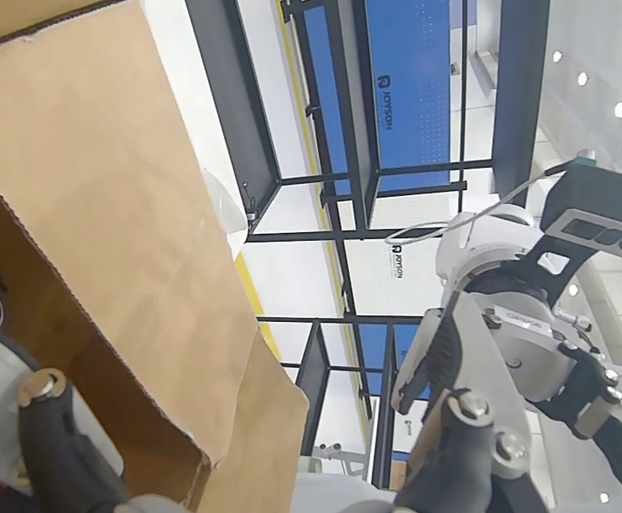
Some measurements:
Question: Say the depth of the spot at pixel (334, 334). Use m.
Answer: The depth is 3.654m.

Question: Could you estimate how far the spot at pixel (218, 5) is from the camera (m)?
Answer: The camera is 1.029m from the spot at pixel (218, 5).

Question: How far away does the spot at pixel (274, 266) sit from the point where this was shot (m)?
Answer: Looks like 2.402m.

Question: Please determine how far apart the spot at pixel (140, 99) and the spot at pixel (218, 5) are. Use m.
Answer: Just about 1.068m.

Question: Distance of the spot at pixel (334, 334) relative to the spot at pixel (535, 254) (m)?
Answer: approx 3.441m

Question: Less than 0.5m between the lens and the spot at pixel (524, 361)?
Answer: Yes

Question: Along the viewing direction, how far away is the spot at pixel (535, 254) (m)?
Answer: Its depth is about 0.293m.

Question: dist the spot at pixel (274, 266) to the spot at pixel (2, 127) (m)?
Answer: That's roughly 2.308m.

